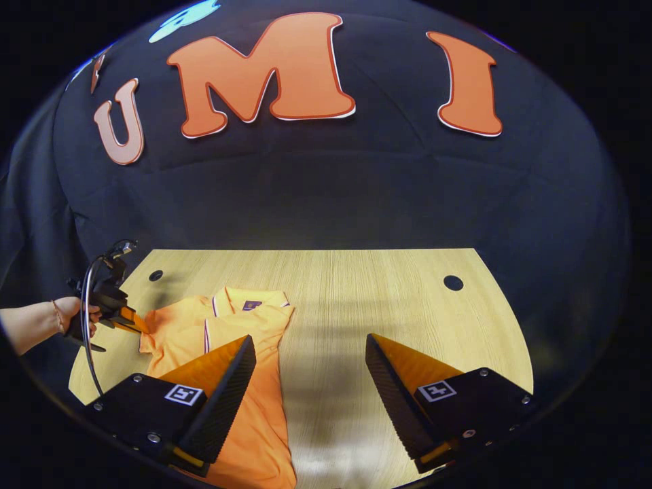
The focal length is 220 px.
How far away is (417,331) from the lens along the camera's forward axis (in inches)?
14.71

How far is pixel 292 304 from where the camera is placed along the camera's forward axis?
0.463m

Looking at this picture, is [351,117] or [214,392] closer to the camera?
[214,392]

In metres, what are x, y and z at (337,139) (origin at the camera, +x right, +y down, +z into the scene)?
(0.029, -0.239, 0.392)

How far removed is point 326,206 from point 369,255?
0.656 ft

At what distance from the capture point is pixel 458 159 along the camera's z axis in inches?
15.03

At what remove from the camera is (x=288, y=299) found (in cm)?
47.9

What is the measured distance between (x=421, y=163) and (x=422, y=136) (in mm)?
68

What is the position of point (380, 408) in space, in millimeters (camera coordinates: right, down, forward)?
(96, 289, 241)

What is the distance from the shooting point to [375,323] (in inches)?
15.84

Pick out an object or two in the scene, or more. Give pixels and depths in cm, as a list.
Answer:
- orange shirt (222,325): 39.5 cm
- pale wooden table (343,299): 46.7 cm

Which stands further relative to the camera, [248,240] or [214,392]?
[248,240]

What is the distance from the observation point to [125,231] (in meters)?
0.620

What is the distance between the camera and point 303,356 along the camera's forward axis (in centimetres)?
34.3

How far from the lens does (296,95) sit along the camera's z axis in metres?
0.320

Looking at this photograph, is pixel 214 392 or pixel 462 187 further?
pixel 462 187

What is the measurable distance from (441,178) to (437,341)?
38.8 centimetres
